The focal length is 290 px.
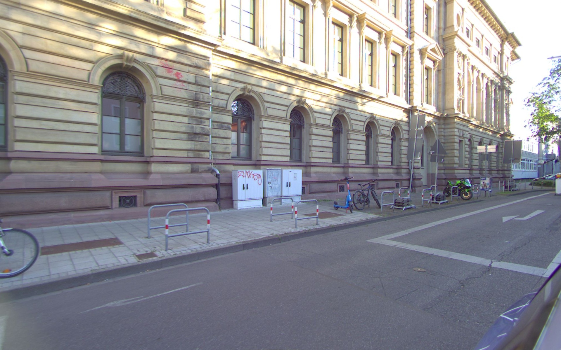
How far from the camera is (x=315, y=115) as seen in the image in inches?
548

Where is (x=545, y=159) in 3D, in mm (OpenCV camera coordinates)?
(48187, -2096, 51970)

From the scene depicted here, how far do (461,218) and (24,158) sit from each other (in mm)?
12326

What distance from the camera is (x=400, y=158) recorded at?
1978 cm

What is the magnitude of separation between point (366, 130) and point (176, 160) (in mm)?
12528

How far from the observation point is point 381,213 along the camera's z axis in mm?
10081

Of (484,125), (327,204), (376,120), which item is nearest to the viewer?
(327,204)

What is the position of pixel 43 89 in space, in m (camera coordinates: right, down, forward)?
(-5.67, -1.93, 7.06)

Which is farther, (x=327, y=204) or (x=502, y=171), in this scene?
(x=502, y=171)

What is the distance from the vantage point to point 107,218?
7.77 m

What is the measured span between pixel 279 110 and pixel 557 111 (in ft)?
121

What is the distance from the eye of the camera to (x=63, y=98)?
289 inches

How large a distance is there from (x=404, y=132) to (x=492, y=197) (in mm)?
6363

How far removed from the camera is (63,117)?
24.0ft

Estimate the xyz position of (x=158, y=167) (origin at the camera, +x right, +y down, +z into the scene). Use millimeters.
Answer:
(-3600, -118, 8840)

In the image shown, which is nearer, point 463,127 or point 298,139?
point 298,139

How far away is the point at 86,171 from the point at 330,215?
23.3 ft

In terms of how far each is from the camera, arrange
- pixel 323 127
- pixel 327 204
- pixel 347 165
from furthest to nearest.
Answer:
pixel 347 165 > pixel 323 127 > pixel 327 204

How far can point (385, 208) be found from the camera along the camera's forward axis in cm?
1133

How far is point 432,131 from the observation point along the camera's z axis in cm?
2265

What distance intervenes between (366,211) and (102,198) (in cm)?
824

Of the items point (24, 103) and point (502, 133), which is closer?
point (24, 103)

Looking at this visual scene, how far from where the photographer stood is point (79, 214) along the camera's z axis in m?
7.43
